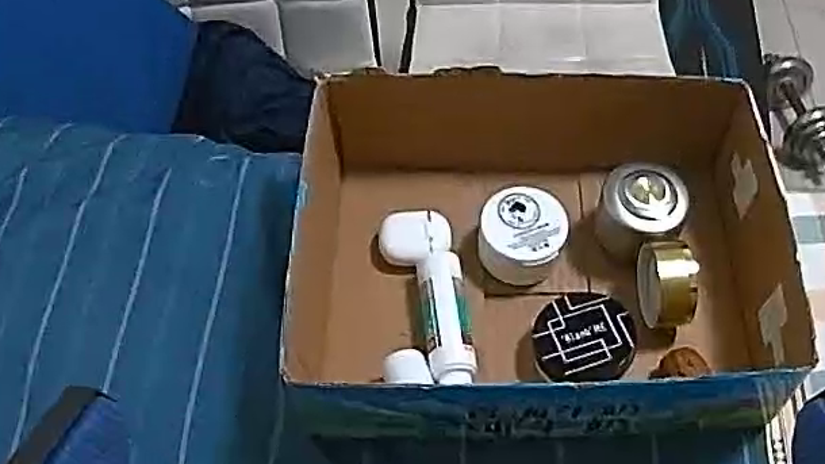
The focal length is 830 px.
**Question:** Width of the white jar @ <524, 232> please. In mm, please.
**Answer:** 67 mm

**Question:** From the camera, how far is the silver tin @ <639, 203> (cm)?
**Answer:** 59.6 cm

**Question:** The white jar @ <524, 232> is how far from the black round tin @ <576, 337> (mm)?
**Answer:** 90 mm

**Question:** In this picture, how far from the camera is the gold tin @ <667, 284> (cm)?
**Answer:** 54.5 cm

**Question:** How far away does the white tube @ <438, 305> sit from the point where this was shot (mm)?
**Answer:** 568 mm

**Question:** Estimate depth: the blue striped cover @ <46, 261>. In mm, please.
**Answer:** 600 mm

